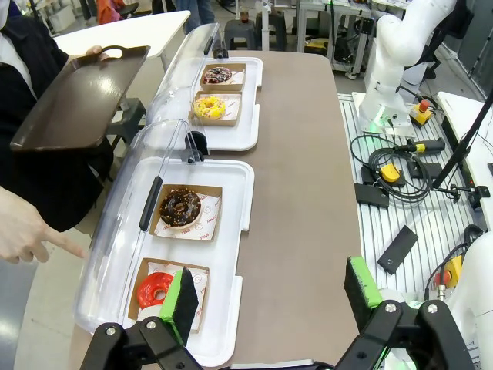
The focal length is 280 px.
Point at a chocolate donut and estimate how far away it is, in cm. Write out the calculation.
Location: (180, 207)
Opposite edges: (160, 208), (200, 208)
Size in the image = 200 - 160 = 40 px
Real size ≈ 9.0 cm
Distance = focal length · real size / size in the image = 280 · 9.0 / 40 = 63.0 cm
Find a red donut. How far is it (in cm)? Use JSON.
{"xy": [158, 281], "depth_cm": 50.0}
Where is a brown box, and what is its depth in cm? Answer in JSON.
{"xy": [235, 67], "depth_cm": 91.7}
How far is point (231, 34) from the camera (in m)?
2.348
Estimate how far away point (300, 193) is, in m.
0.644
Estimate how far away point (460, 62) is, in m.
2.724
